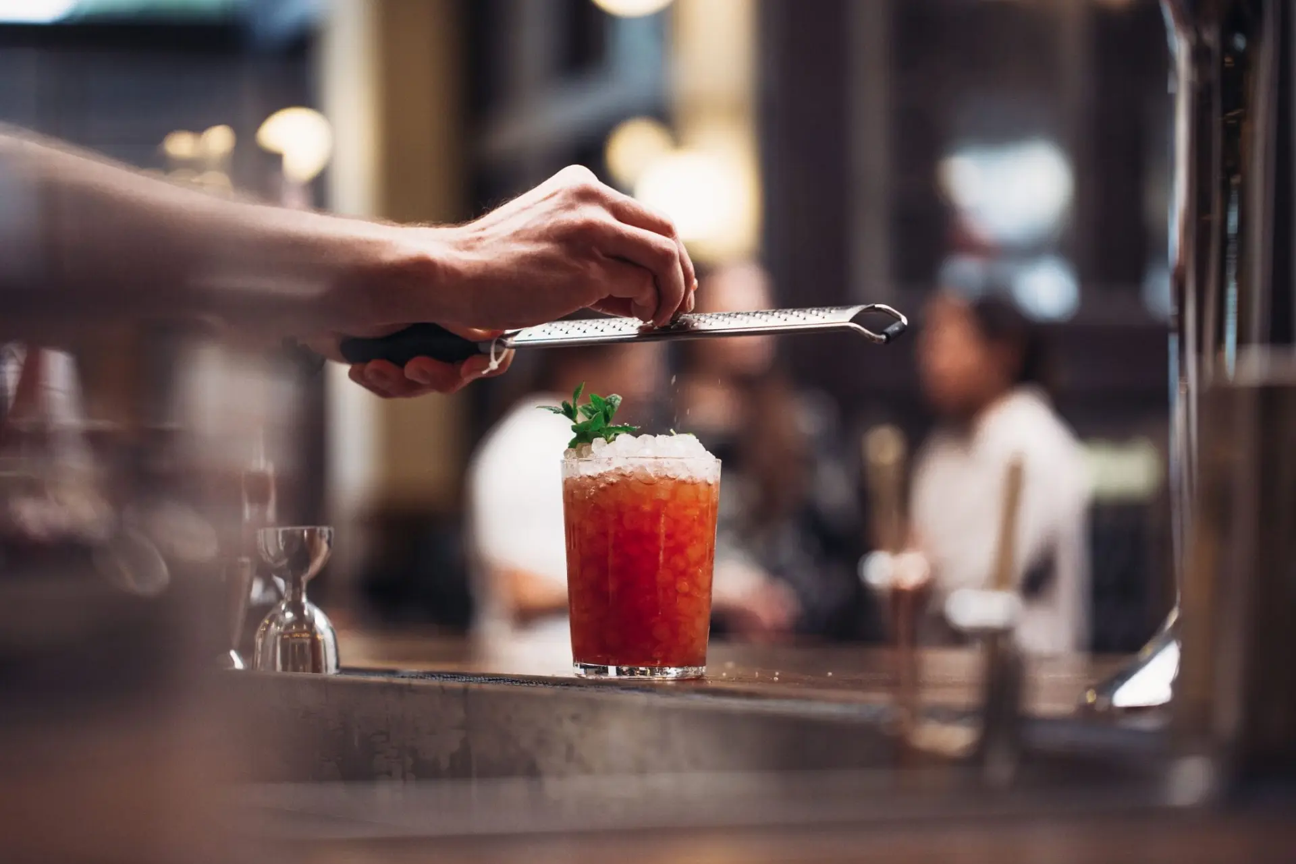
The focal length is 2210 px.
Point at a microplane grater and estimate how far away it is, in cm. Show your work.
Pixel: (619, 330)
Edges: (340, 346), (904, 319)
Span in the image = sqrt((904 - 340)**2 + (346 - 319)**2) = 565 px
Actual span ~ 30.7 cm
Depth = focal length * actual span / span in the image = 2210 * 30.7 / 565 = 120.1 cm
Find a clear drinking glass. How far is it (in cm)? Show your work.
Pixel: (640, 562)
Edges: (640, 456), (640, 676)
Span in the image = 676 - 456 = 220 px
Actual span ~ 11.8 cm
Depth = focal length * actual span / span in the image = 2210 * 11.8 / 220 = 118.5 cm
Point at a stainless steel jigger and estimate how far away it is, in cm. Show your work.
Pixel: (294, 613)
Edges: (295, 527), (295, 671)
Span in the image = 671 - 527 = 144 px
Actual span ~ 7.8 cm
Depth = focal length * actual span / span in the image = 2210 * 7.8 / 144 = 119.7 cm
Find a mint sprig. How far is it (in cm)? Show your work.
Pixel: (591, 417)
Edges: (541, 406), (638, 429)
Span in the image = sqrt((638 - 541)**2 + (429 - 406)**2) = 100 px
Actual span ~ 5.4 cm
Depth = focal length * actual span / span in the image = 2210 * 5.4 / 100 = 119.3 cm
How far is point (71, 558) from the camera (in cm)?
86.3
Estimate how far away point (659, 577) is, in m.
1.173
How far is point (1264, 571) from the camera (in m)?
0.886
